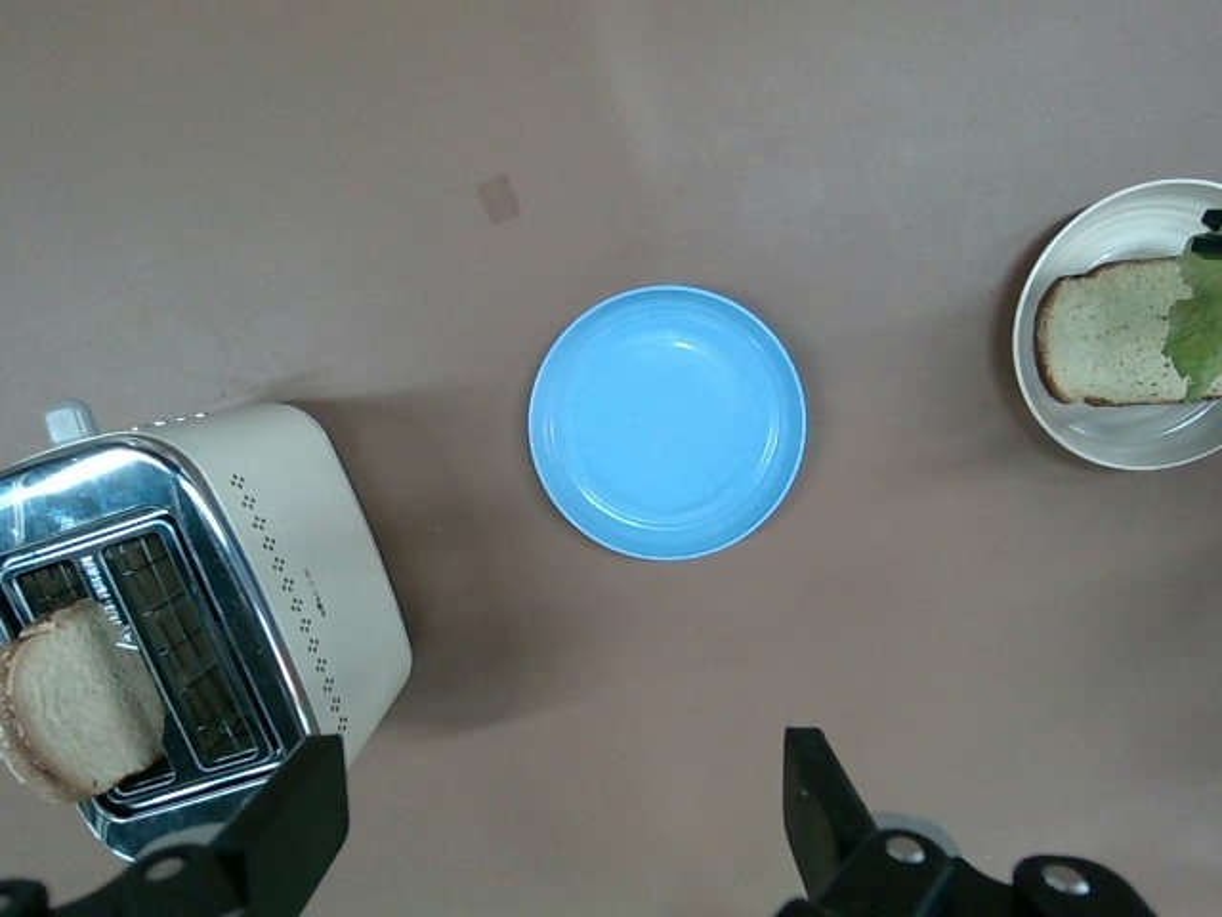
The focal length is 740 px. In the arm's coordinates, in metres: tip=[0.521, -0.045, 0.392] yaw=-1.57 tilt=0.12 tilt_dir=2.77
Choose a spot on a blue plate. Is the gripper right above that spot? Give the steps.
Blue plate: pixel (669, 409)
Spot straight below the gripper: (626, 443)
Offset right in the picture ≈ 0.031 m
Offset up in the picture ≈ 0.025 m
Picture right, in the arm's axes = (cos(yaw), sin(yaw)) = (cos(-1.57), sin(-1.57)) = (0.001, -1.000)
Picture up, in the arm's axes = (-sin(yaw), cos(yaw)) = (1.000, 0.001)
Move = offset right · picture right + offset up · picture up = 0.031 · (0.001, -1.000) + 0.025 · (1.000, 0.001) = (0.025, -0.031) m
Goal = tip + move = (0.521, -0.045) + (0.025, -0.031) = (0.546, -0.076) m
Length of the move = √(0.025² + (-0.031)²) = 0.040 m
Lined up (within 0.02 m)? 0.040 ≥ 0.02, so no
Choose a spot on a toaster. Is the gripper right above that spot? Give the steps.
Toaster: pixel (214, 530)
Spot straight below the gripper: (626, 443)
Offset right in the picture ≈ -0.214 m
Offset up in the picture ≈ -0.013 m
Picture right, in the arm's axes = (cos(yaw), sin(yaw)) = (cos(-1.57), sin(-1.57)) = (0.001, -1.000)
Picture up, in the arm's axes = (-sin(yaw), cos(yaw)) = (1.000, 0.001)
Move = offset right · picture right + offset up · picture up = -0.214 · (0.001, -1.000) + (-0.013) · (1.000, 0.001) = (-0.013, 0.214) m
Goal = tip + move = (0.521, -0.045) + (-0.013, 0.214) = (0.508, 0.169) m
Length of the move = √((-0.013)² + 0.214²) = 0.214 m
Lined up (within 0.02 m)? 0.214 ≥ 0.02, so no
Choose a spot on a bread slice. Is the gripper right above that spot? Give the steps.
Bread slice: pixel (83, 715)
Spot straight below the gripper: (626, 443)
Offset right in the picture ≈ -0.287 m
Offset up in the picture ≈ -0.109 m
Picture right, in the arm's axes = (cos(yaw), sin(yaw)) = (cos(-1.57), sin(-1.57)) = (0.001, -1.000)
Picture up, in the arm's axes = (-sin(yaw), cos(yaw)) = (1.000, 0.001)
Move = offset right · picture right + offset up · picture up = -0.287 · (0.001, -1.000) + (-0.109) · (1.000, 0.001) = (-0.109, 0.287) m
Goal = tip + move = (0.521, -0.045) + (-0.109, 0.287) = (0.412, 0.242) m
Length of the move = √((-0.109)² + 0.287²) = 0.307 m
Lined up (within 0.02 m)? 0.307 ≥ 0.02, so no
